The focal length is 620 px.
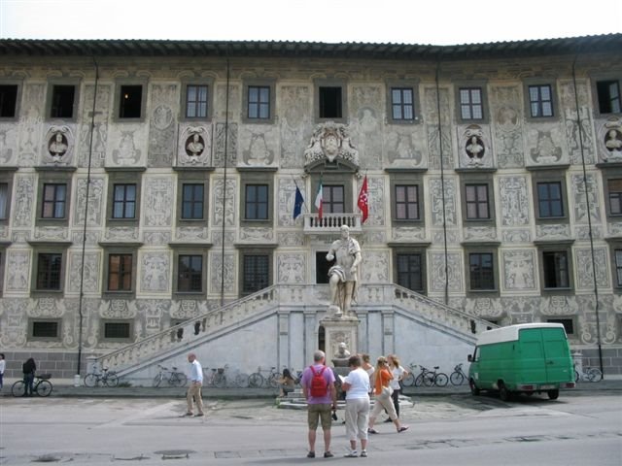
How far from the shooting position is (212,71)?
31.4 meters

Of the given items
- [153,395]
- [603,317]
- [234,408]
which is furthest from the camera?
[603,317]

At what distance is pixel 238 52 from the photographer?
31047mm

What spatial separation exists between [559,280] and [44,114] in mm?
26527

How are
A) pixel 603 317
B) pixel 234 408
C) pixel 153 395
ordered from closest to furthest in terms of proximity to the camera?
1. pixel 234 408
2. pixel 153 395
3. pixel 603 317

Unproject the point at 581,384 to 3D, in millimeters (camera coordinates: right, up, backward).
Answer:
(11202, -6295, -25609)

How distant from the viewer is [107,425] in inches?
575

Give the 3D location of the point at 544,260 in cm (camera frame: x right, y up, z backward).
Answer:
(1124, -133, -2975)

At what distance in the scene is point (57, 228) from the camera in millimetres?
29953

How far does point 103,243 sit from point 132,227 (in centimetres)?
154

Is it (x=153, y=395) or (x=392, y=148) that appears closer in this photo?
(x=153, y=395)

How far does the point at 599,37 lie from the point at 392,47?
9828mm

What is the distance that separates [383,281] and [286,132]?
8846 mm

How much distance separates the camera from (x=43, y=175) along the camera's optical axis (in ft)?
99.6

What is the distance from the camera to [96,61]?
102ft

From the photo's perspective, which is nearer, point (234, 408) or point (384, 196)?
point (234, 408)

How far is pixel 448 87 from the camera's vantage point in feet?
104

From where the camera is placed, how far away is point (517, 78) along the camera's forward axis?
31.5m

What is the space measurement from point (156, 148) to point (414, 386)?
16767mm

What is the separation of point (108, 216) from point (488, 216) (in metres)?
18.6

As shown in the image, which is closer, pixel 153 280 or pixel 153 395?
pixel 153 395

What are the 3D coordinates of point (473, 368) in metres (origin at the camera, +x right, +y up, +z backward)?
(6.09, -5.07, -23.14)

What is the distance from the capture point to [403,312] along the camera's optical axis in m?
26.6
